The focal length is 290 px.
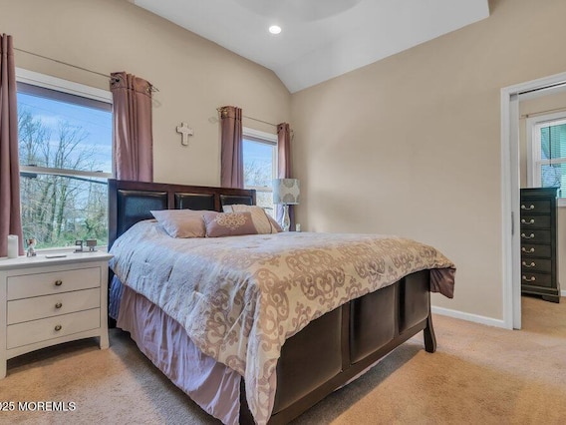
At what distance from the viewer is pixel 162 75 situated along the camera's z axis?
3.30 m

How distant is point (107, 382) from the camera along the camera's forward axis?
1.88m

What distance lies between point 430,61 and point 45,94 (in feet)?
12.4

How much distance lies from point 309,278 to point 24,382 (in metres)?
1.97

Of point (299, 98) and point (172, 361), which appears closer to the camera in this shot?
point (172, 361)

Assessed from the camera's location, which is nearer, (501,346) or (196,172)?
(501,346)

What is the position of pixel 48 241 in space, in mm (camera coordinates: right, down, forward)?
(-2069, 260, 2696)

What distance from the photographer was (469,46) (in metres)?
2.86

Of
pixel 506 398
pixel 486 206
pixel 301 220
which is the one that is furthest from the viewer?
pixel 301 220

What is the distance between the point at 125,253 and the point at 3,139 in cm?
120

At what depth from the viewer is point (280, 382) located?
1.23 m

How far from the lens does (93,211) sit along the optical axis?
9.64ft

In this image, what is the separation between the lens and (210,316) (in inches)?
52.2

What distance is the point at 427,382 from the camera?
179 cm

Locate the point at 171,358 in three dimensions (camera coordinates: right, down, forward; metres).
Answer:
(-0.64, 0.85, 1.74)

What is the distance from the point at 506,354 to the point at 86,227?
3.76 metres

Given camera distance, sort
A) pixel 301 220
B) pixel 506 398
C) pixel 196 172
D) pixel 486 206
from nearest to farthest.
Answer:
pixel 506 398 → pixel 486 206 → pixel 196 172 → pixel 301 220

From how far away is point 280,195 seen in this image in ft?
13.1

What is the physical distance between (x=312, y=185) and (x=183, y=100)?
6.68 feet

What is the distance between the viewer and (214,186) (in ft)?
12.3

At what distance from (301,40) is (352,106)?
3.40 feet

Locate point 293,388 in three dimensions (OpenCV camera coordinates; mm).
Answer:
(48, 766, 1278)

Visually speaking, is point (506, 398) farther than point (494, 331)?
No
